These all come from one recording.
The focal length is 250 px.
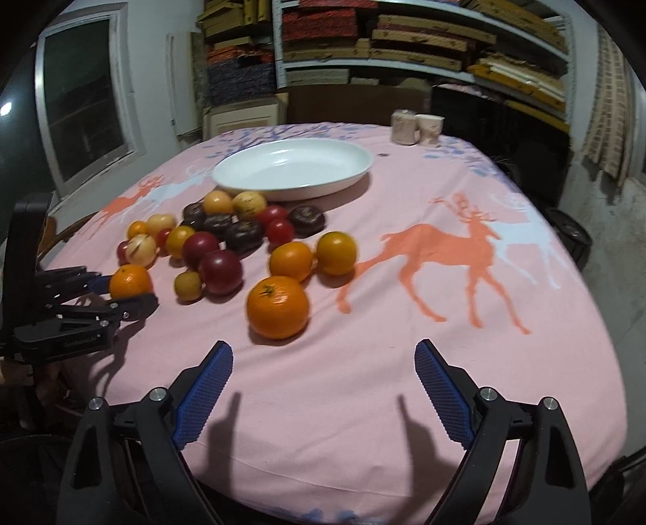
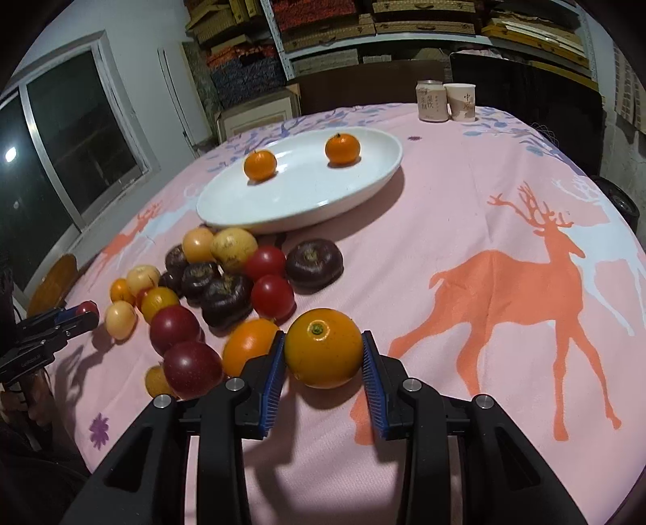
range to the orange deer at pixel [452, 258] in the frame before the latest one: 0.232 m
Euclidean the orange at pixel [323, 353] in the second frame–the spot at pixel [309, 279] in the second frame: 0.077 m
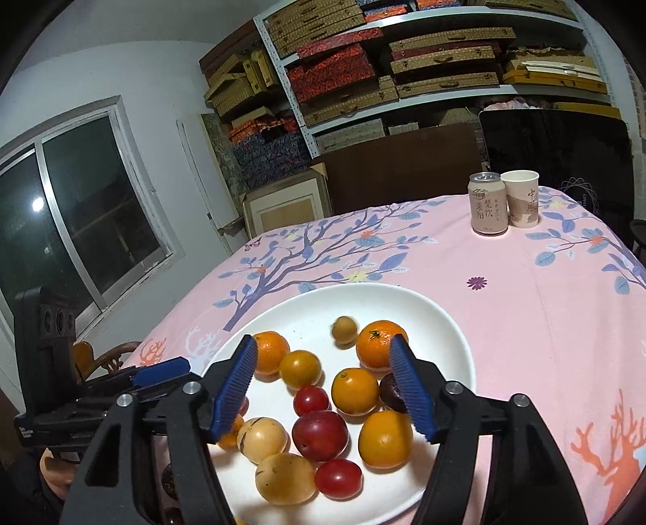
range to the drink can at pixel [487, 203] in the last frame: 0.305 m
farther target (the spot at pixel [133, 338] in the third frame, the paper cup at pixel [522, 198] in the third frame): the spot at pixel [133, 338] in the third frame
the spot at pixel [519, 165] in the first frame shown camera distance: 1.042 m
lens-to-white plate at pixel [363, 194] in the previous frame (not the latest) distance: 0.201 m
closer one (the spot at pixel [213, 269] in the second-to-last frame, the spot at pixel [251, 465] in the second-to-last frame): the spot at pixel [251, 465] in the second-to-last frame
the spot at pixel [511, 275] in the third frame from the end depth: 0.206 m
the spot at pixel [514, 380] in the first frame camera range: 0.129 m
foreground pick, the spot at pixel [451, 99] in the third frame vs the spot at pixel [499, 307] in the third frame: the spot at pixel [499, 307] in the third frame
